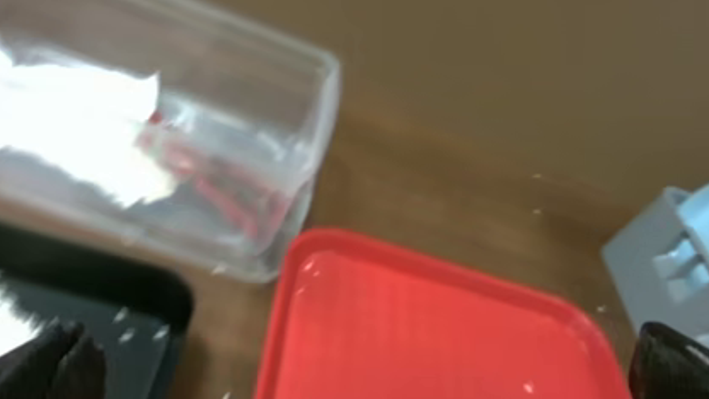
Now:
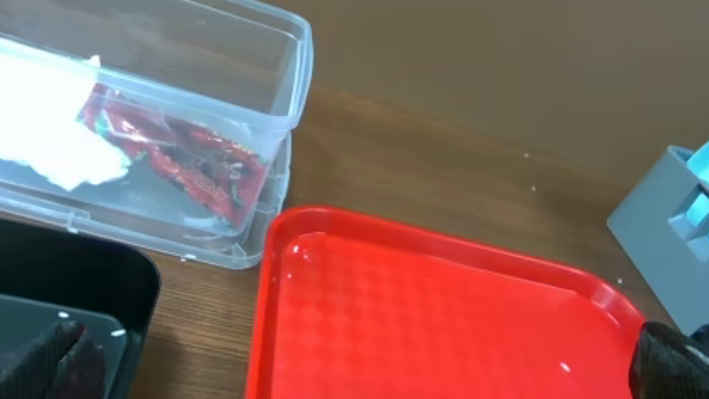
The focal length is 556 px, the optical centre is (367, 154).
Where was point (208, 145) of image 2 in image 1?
[243, 177]
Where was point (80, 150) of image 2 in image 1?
[136, 174]
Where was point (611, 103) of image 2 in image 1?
[621, 135]
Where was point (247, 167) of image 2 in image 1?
[273, 200]
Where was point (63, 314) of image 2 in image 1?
[120, 315]
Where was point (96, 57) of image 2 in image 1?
[155, 75]
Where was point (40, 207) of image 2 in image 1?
[101, 222]
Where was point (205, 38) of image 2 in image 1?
[246, 67]
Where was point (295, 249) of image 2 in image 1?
[308, 267]
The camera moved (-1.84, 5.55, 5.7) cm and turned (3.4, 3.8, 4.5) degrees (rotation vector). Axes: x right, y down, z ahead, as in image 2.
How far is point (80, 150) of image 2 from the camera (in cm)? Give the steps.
In image 1: (136, 174)
Lens distortion: small
Without the rotation = (136, 174) rotated by (-3.4, -3.8, -4.5) degrees = (94, 228)
Disparity in y = 228 - 150 = 78 px
Pixels from centre = 228 - 154 = 74 px
Depth = (focal length * move down - pixels from centre * move ahead) / disparity = (556 * 5.55 - 74 * 5.7) / 78 = (3085.8 - 421.8) / 78 = 2664 / 78 = 34.2 cm
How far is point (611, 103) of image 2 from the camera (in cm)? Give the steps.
In image 1: (621, 135)
Lens distortion: small
Without the rotation = (621, 135) rotated by (-3.4, -3.8, -4.5) degrees = (577, 150)
Disparity in y = 150 - 103 = 47 px
Pixels from centre = 150 - 154 = -4 px
Depth = (focal length * move down - pixels from centre * move ahead) / disparity = (556 * 5.55 - (-4) * 5.7) / 47 = (3085.8 - (-22.8)) / 47 = 3108.6 / 47 = 66.1 cm
